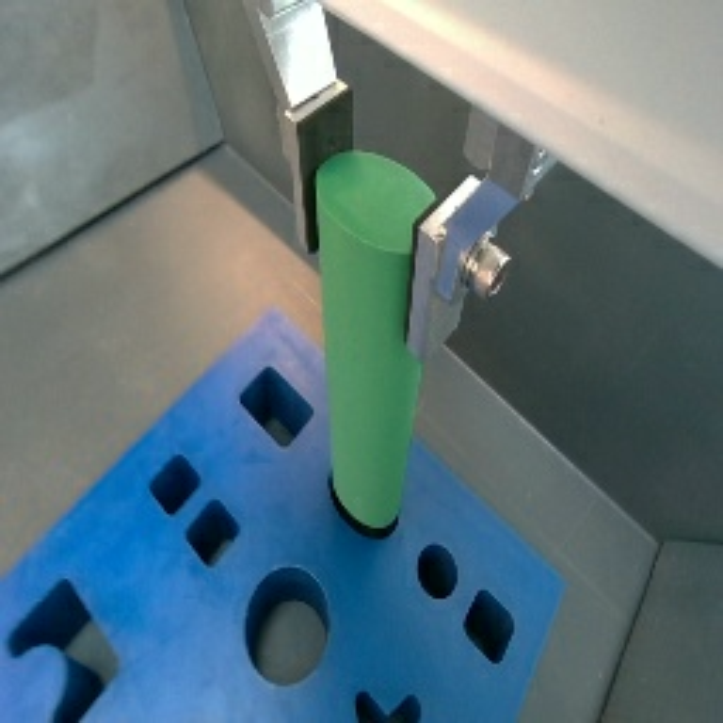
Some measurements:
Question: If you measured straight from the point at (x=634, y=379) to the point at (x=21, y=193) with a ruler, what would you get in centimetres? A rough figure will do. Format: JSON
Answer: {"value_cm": 50}

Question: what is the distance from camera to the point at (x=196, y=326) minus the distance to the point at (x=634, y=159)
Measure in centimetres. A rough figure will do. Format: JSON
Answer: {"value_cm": 30}

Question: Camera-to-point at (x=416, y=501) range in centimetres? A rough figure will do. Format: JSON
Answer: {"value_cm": 26}

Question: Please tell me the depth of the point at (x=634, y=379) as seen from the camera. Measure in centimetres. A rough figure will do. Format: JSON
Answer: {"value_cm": 29}

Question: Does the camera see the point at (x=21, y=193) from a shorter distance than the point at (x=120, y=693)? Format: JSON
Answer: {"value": false}

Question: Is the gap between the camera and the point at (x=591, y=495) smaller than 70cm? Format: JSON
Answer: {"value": true}

